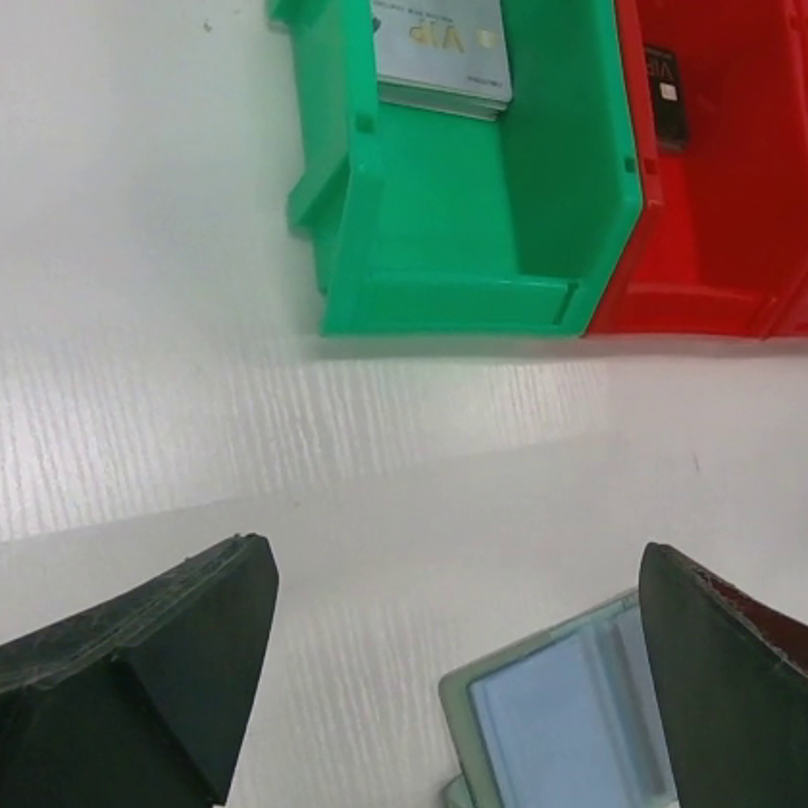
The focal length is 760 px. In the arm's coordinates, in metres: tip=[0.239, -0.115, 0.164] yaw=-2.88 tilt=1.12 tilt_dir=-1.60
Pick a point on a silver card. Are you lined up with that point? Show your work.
Silver card: pixel (441, 49)
Where the gripper would land if it went straight down: (263, 565)
Offset right in the image ≈ 0.060 m
Offset up in the image ≈ 0.225 m
Image right, in the arm's axes = (cos(yaw), sin(yaw)) = (cos(-2.88), sin(-2.88)) = (-0.966, -0.259)
Image up, in the arm's axes = (-sin(yaw), cos(yaw)) = (0.259, -0.966)
Move = offset right · image right + offset up · image up = 0.060 · (-0.966, -0.259) + 0.225 · (0.259, -0.966) = (0.000, -0.233) m
Target = tip + move = (0.239, -0.115) + (0.000, -0.233) = (0.239, -0.348) m
Length of the move = √(0.000² + (-0.233)²) = 0.233 m
Lined up (within 0.02 m)? 0.233 ≥ 0.02, so no
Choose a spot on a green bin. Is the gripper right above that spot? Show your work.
Green bin: pixel (451, 299)
Where the gripper would land if it went straight down: (263, 565)
Offset right in the image ≈ 0.059 m
Offset up in the image ≈ 0.104 m
Image right, in the arm's axes = (cos(yaw), sin(yaw)) = (cos(-2.88), sin(-2.88)) = (-0.966, -0.259)
Image up, in the arm's axes = (-sin(yaw), cos(yaw)) = (0.259, -0.966)
Move = offset right · image right + offset up · image up = 0.059 · (-0.966, -0.259) + 0.104 · (0.259, -0.966) = (-0.030, -0.116) m
Target = tip + move = (0.239, -0.115) + (-0.030, -0.116) = (0.209, -0.231) m
Length of the move = √((-0.030)² + (-0.116)²) = 0.120 m
Lined up (within 0.02 m)? 0.120 ≥ 0.02, so no
